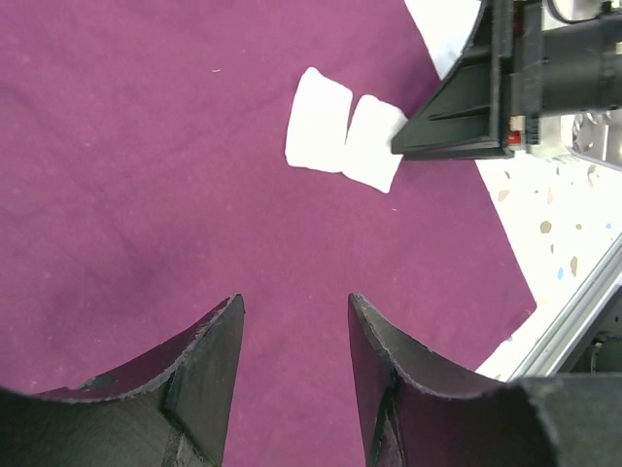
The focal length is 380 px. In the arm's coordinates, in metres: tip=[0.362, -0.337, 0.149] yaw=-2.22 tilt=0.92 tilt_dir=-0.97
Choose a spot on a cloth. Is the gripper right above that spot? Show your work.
Cloth: at (154, 201)
Going straight down, the gripper lands at: (232, 272)
Offset right in the picture: about -0.053 m
Offset up in the picture: about 0.048 m
Picture right, in the arm's axes = (cos(yaw), sin(yaw)) = (cos(-2.22), sin(-2.22)) = (-0.605, -0.797)
Picture up, in the arm's axes = (-sin(yaw), cos(yaw)) = (0.797, -0.605)
Move = offset right * picture right + offset up * picture up = -0.053 * (-0.605, -0.797) + 0.048 * (0.797, -0.605) = (0.070, 0.013) m
New position = tip + move = (0.362, -0.337) + (0.070, 0.013) = (0.432, -0.324) m
Length of the move = sqrt(0.070^2 + 0.013^2) = 0.071 m
Lined up (within 0.02 m)? 0.071 >= 0.02, so no
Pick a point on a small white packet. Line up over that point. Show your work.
Small white packet: at (323, 101)
Going straight down, the gripper lands at: (232, 272)
Offset right in the picture: about 0.067 m
Offset up in the picture: about 0.130 m
Picture right, in the arm's axes = (cos(yaw), sin(yaw)) = (cos(-2.22), sin(-2.22)) = (-0.605, -0.797)
Picture up, in the arm's axes = (-sin(yaw), cos(yaw)) = (0.797, -0.605)
Move = offset right * picture right + offset up * picture up = 0.067 * (-0.605, -0.797) + 0.130 * (0.797, -0.605) = (0.063, -0.132) m
New position = tip + move = (0.362, -0.337) + (0.063, -0.132) = (0.425, -0.469) m
Length of the move = sqrt(0.063^2 + (-0.132)^2) = 0.146 m
Lined up to begin with (within 0.02 m)? 0.146 >= 0.02, so no
